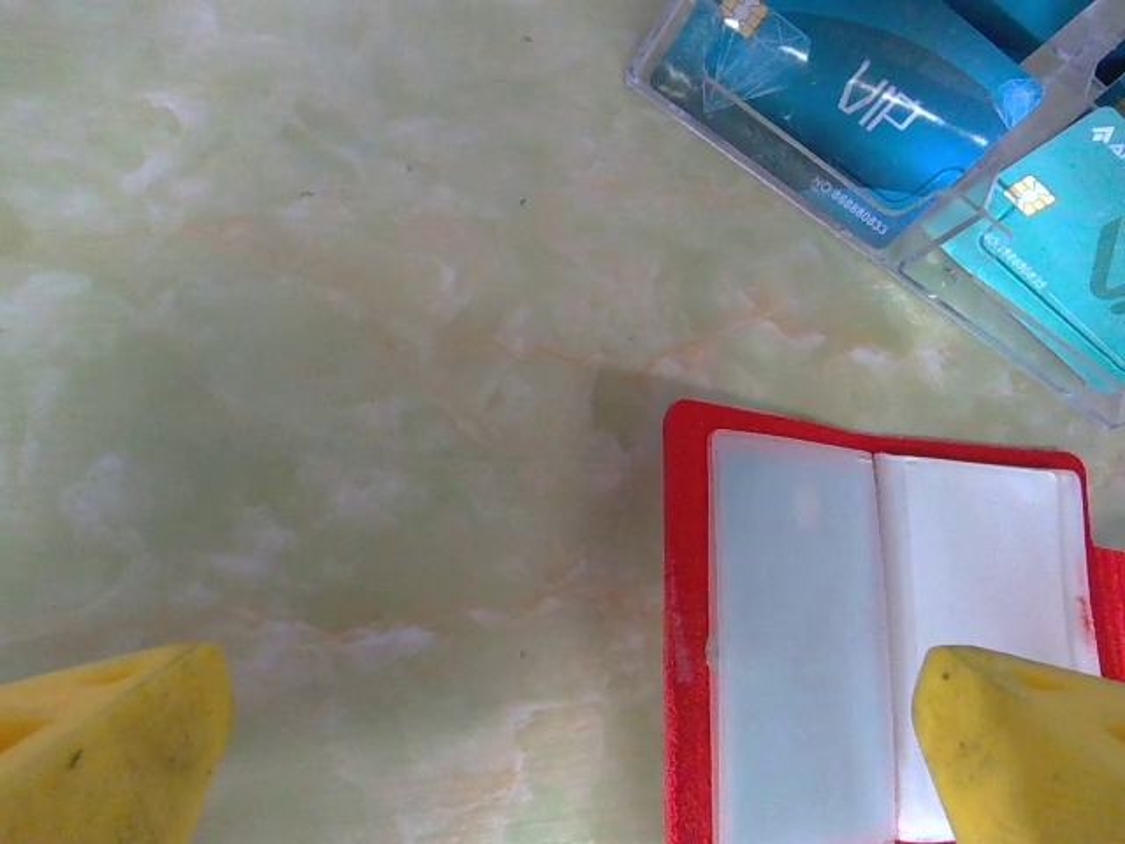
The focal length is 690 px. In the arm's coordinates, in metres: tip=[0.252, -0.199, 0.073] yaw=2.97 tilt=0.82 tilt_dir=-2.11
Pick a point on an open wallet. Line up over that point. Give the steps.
Open wallet: pixel (879, 616)
Spot straight below the gripper: (473, 619)
Gap right in the image ≈ 0.106 m
Gap up in the image ≈ 0.000 m
Image right, in the arm's axes = (cos(yaw), sin(yaw)) = (cos(2.97), sin(2.97)) = (-0.985, 0.171)
Image up, in the arm's axes = (-sin(yaw), cos(yaw)) = (-0.171, -0.985)
Move = gap right × image right + gap up × image up = 0.106 × (-0.985, 0.171) + 0.000 × (-0.171, -0.985) = (-0.104, 0.018) m
Goal = tip + move = (0.252, -0.199) + (-0.104, 0.018) = (0.148, -0.181) m
Length of the move = √((-0.104)² + 0.018²) = 0.106 m
Lined up to begin with (within 0.02 m)? 0.106 ≥ 0.02, so no
